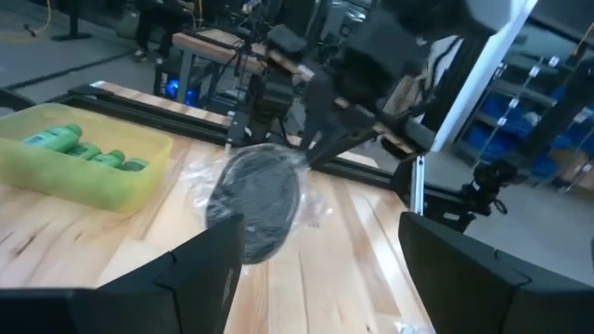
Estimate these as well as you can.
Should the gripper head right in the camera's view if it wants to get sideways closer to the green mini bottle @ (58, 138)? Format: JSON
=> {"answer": "no"}
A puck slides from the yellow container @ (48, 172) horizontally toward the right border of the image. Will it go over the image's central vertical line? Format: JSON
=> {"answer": "yes"}
